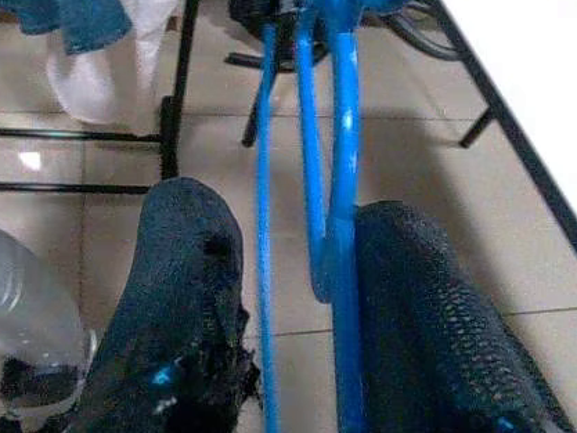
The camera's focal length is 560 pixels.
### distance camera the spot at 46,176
40.2 inches.

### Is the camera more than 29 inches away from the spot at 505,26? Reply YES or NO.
NO.

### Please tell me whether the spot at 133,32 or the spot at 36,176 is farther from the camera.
The spot at 36,176.

